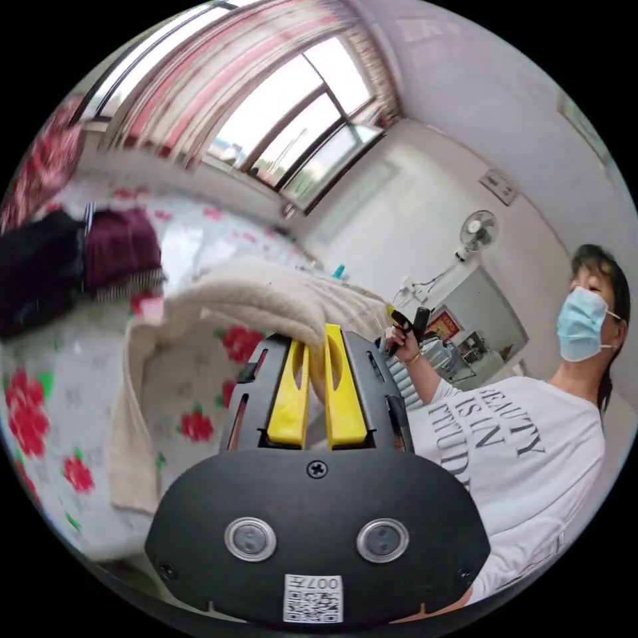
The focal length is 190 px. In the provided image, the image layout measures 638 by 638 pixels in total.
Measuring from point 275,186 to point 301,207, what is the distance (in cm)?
47.8

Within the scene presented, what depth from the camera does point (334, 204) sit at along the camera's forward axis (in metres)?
2.100

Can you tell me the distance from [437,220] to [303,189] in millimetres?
1623

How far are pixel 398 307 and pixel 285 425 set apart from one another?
202.2 centimetres

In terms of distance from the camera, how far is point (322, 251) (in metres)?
2.245

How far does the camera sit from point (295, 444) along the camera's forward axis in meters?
0.059

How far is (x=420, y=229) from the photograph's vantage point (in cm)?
170.7

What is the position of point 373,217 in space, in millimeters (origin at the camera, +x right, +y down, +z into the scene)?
(614, -1174, 1924)

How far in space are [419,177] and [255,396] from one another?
2557 mm

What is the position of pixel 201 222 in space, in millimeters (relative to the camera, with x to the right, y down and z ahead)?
(-817, -677, 1060)

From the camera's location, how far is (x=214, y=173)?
1.259 metres

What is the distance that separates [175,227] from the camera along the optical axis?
0.809 m

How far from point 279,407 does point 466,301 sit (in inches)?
85.83

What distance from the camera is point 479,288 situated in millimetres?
1503

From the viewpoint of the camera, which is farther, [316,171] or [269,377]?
[316,171]

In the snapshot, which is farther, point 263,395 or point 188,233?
point 188,233

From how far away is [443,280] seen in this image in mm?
1662

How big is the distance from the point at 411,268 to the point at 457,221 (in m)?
0.768

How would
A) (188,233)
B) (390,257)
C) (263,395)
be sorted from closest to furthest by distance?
(263,395)
(188,233)
(390,257)

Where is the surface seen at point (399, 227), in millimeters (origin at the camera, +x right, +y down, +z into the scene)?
(871, -1014, 1808)

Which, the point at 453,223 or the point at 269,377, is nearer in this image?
the point at 269,377

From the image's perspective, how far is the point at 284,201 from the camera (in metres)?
2.003

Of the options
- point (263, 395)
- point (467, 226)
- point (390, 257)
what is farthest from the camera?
point (390, 257)
